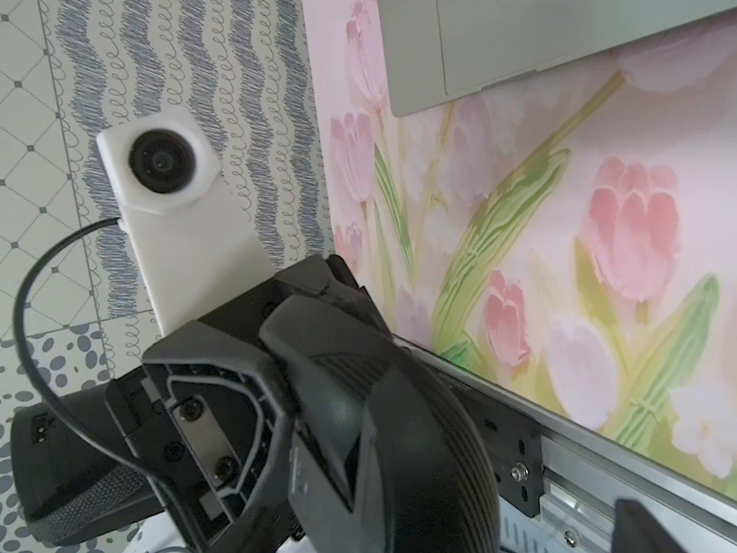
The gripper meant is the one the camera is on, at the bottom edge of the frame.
The distance between the lens and the black mouse seen at 410,491 is 9.4 cm.
Aligning the claw with the black mouse seen at 410,491 in the gripper frame takes 0.6 cm to the left and 0.8 cm up.
